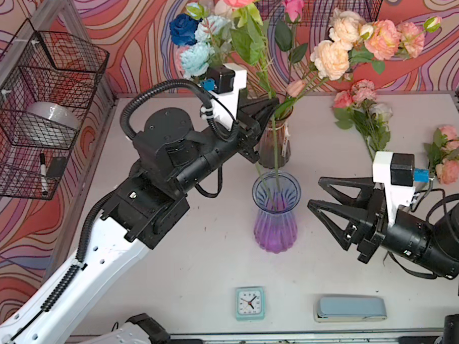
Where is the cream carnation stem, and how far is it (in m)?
(330, 58), 0.716 m
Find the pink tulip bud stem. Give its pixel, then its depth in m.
(293, 89), 0.832 m
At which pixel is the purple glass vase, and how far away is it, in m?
(276, 195), 0.817 m
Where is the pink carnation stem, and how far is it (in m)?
(386, 41), 0.705 m
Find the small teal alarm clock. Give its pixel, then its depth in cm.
(249, 300), 79.6 cm
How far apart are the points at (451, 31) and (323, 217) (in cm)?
88.4
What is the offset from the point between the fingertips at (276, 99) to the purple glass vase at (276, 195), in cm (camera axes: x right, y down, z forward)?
0.2, 19.3, 22.5
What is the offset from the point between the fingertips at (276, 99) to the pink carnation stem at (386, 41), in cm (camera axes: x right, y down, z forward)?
21.1, -12.1, 11.3
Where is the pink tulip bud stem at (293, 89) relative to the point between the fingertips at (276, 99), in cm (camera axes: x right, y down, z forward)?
4.2, -4.4, 24.0
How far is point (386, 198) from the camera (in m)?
0.45
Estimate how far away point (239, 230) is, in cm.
92.7
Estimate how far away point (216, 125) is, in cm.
51.2
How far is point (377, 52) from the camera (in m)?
0.71
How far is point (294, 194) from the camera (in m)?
0.77
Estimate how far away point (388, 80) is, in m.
1.26
